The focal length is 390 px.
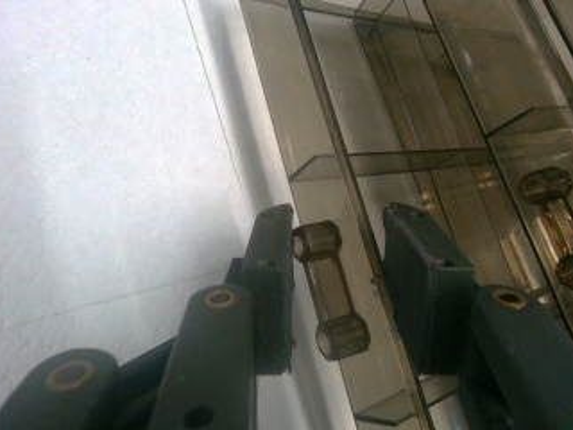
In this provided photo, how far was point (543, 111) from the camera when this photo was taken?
10.9cm

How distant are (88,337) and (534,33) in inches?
5.84

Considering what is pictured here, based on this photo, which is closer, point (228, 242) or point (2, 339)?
point (2, 339)

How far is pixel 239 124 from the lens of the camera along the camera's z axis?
5.44 inches

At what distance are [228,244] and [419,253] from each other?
66 millimetres

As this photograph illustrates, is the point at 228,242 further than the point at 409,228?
Yes

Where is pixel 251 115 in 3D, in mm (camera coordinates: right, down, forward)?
(-12, -36, 141)

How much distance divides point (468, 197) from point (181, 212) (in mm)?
111

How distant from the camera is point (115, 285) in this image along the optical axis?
0.357ft

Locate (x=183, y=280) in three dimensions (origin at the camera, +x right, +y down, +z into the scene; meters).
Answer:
(-0.030, 0.019, 0.116)

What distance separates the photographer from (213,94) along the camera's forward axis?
13.8cm

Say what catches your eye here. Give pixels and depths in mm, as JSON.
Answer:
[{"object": "small barrel-shaped drawer handle", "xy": [330, 289], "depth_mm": 90}]

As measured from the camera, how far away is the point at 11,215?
4.13 inches

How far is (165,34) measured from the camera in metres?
0.139

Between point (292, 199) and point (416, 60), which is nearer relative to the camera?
point (292, 199)

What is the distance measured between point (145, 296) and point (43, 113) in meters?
0.061

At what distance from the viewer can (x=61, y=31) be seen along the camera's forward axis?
125 mm

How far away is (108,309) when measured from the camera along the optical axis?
0.349 ft
